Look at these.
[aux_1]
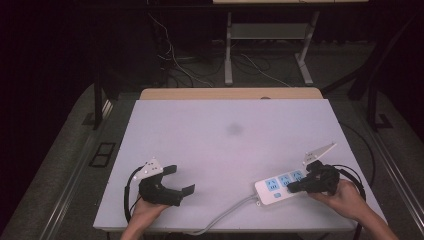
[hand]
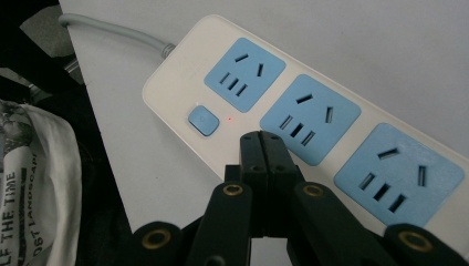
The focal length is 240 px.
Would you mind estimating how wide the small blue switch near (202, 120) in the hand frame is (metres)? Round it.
Roughly 0.01 meters

